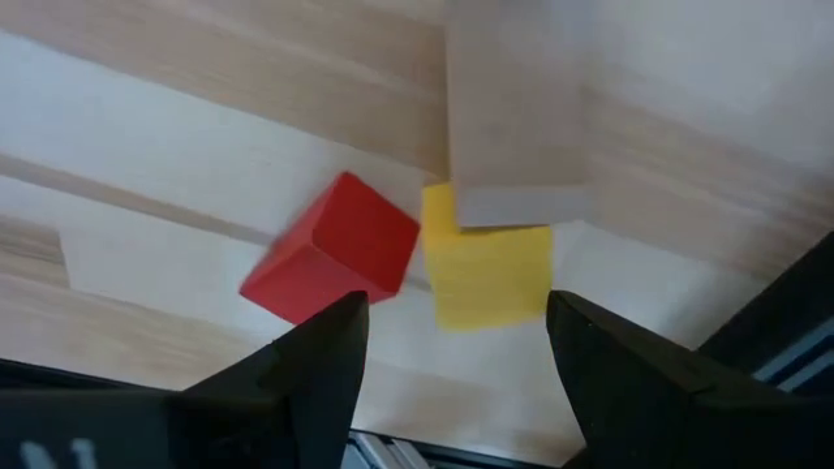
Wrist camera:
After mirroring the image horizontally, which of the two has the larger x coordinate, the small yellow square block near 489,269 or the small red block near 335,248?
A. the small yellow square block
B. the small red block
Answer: B
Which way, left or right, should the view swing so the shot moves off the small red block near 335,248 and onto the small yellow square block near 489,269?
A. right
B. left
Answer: A
